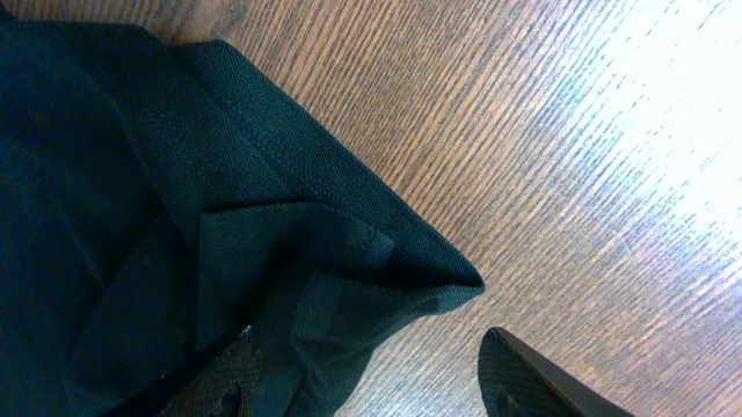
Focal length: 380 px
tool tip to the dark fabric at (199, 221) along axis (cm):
5.2
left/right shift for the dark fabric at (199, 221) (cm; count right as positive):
-6.2
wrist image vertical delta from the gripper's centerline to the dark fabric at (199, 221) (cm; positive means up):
+0.9
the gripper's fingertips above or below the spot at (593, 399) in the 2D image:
above
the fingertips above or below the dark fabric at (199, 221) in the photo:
below
